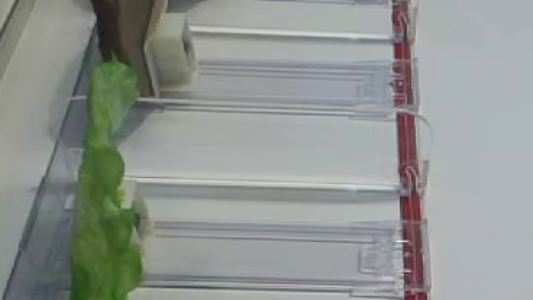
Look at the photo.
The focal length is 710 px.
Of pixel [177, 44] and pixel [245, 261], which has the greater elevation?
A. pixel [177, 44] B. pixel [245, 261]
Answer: A. pixel [177, 44]
